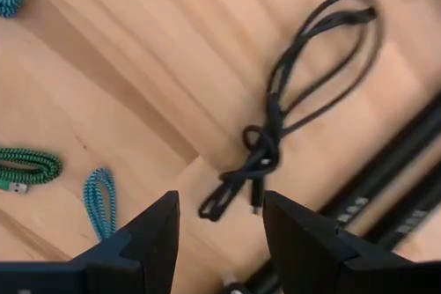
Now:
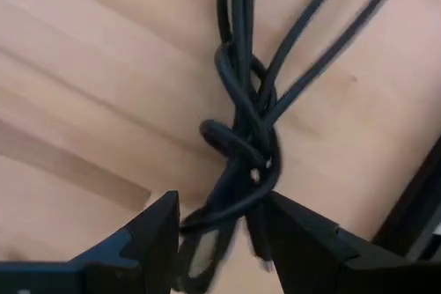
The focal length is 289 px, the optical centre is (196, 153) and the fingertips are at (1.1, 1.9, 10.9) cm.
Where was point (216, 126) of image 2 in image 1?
[250, 133]
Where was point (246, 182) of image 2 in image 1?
[261, 163]
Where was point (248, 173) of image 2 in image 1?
[261, 161]
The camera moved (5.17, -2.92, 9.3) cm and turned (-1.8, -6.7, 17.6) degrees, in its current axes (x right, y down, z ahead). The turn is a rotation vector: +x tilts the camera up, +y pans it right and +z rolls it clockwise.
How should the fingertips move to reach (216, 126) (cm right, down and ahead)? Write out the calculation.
In image 1: (250, 133)
Lens distortion: small
Corrected for the turn = (250, 133) rotated by (1.8, 6.7, -17.6) degrees = (275, 102)
Disparity in x = 275 - 216 = 59 px
Pixels from centre = 275 - 196 = 79 px
Depth = (focal length * move right - pixels from centre * move ahead) / disparity = (289 * 5.17 - 79 * 9.3) / 59 = (1494.13 - 734.7) / 59 = 759.43 / 59 = 12.9 cm
Right of the camera = (x - centre x) * depth / focal length = (216 - 196) * 12.9 / 289 = 0.9 cm
Down from the camera = (y - centre y) * depth / focal length = (126 - 153) * 12.9 / 289 = -1.2 cm
Offset = (right, down, depth) - fingertips = (0.9, -1.2, 12.9) - (1.1, 1.9, 10.9) = (-0.2, -3.1, 2.0) cm
Would the fingertips close on that exact spot? no
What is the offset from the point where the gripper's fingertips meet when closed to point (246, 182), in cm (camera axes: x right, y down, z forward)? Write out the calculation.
In image 1: (261, 163)
Lens distortion: small
Corrected for the turn = (261, 163) rotated by (1.8, 6.7, -17.6) degrees = (296, 128)
Disparity in y = 128 - 182 = -54 px
Pixels from centre = 128 - 153 = -25 px
Depth = (focal length * move down - pixels from centre * move ahead) / disparity = (289 * (-2.92) - (-25) * 9.3) / (-54) = (-843.88 - (-232.5)) / (-54) = -611.38 / (-54) = 11.3 cm
Right of the camera = (x - centre x) * depth / focal length = (246 - 196) * 11.3 / 289 = 2.0 cm
Down from the camera = (y - centre y) * depth / focal length = (182 - 153) * 11.3 / 289 = 1.1 cm
Offset = (right, down, depth) - fingertips = (2.0, 1.1, 11.3) - (1.1, 1.9, 10.9) = (0.9, -0.8, 0.4) cm
Would the fingertips close on that exact spot? maybe
